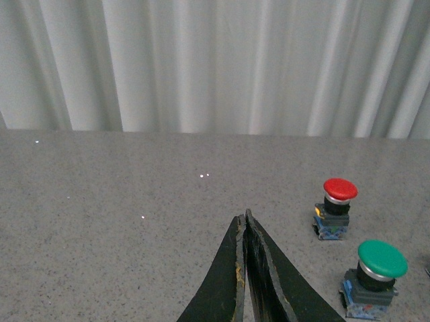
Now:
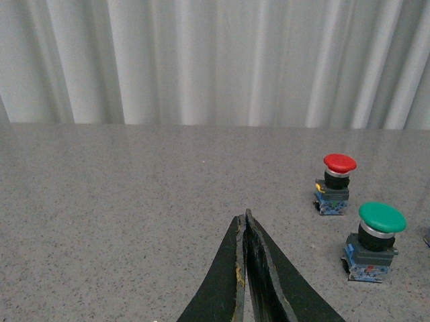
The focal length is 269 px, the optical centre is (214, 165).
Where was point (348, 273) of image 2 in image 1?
[346, 309]
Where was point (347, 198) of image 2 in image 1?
[346, 224]
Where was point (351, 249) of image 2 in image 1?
[349, 287]
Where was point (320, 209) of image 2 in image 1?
[319, 234]
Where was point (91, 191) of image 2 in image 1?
[86, 210]
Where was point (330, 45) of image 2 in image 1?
[334, 53]
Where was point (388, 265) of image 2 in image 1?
[387, 305]
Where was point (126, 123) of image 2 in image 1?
[124, 130]
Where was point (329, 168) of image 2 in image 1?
[329, 195]
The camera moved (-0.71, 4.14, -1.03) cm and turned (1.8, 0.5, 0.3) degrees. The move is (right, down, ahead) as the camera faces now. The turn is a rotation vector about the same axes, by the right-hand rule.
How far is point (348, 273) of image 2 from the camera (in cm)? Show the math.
In image 1: (346, 309)
Lens distortion: small
With the camera's turn undone = (346, 309) rotated by (-1.8, -0.5, -0.3) degrees = (346, 319)
Disparity in y = 319 - 273 = 46 px
Pixels from centre = 319 - 165 = 154 px
Depth = (focal length * move down - pixels from centre * move ahead) / disparity = (269 * 4.14 - 154 * (-1.03)) / 46 = (1113.66 - (-158.62)) / 46 = 1272.28 / 46 = 27.7 cm
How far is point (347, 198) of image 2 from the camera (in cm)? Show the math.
In image 1: (346, 224)
Lens distortion: small
With the camera's turn undone = (346, 224) rotated by (-1.8, -0.5, -0.3) degrees = (344, 232)
Disparity in y = 232 - 198 = 34 px
Pixels from centre = 232 - 165 = 67 px
Depth = (focal length * move down - pixels from centre * move ahead) / disparity = (269 * 4.14 - 67 * (-1.03)) / 34 = (1113.66 - (-69.01)) / 34 = 1182.67 / 34 = 34.8 cm
